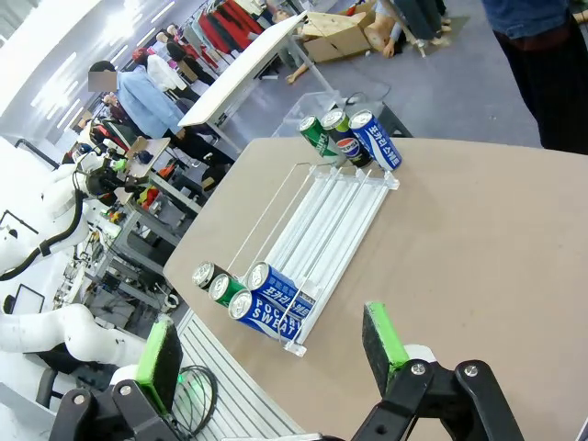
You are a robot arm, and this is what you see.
how far is the point at (x=274, y=221) from the point at (x=522, y=310) in real life
In cm, please. Round it. Just the number.

60

Tell me the distance from the camera to the point at (x=488, y=209). In cm, please. Round it. Just the number.

48

quick check: the point at (x=515, y=162) or the point at (x=334, y=100) closer to cam?

point at (x=515, y=162)

Looking at this photo, is the point at (x=204, y=39) or the point at (x=375, y=203) farther from where the picture was taken?

point at (x=204, y=39)

